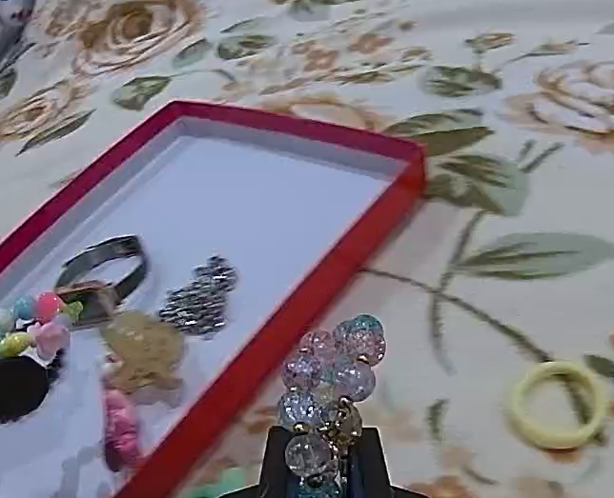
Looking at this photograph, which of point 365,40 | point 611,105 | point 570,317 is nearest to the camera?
point 570,317

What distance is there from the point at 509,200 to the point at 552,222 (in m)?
0.03

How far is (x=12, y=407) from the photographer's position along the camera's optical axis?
173mm

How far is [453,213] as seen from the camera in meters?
0.31

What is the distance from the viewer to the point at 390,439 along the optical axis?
0.692 feet

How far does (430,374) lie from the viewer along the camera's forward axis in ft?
0.76

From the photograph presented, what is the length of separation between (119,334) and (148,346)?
0.01 metres

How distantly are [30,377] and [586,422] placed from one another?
19.8cm

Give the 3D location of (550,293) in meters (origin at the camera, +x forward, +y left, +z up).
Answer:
(0.246, -0.109, -0.019)

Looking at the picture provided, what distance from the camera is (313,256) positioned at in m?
0.31

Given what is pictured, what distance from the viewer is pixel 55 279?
0.35 metres

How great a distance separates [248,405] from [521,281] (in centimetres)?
13.5

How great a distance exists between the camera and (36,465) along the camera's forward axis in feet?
0.81

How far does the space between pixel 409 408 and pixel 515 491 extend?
0.184ft

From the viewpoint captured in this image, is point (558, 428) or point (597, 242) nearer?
point (558, 428)

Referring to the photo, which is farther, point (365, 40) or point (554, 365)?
point (365, 40)

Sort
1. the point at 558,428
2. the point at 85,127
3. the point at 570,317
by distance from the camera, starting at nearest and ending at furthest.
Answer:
1. the point at 558,428
2. the point at 570,317
3. the point at 85,127

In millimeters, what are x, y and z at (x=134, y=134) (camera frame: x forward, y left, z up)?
(411, 125, 85)

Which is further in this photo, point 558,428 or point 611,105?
point 611,105

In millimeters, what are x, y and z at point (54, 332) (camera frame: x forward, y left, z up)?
(196, 91, -29)

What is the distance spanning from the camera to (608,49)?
1.225 ft

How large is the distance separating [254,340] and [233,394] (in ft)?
0.08

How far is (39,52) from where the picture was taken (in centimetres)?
71.1
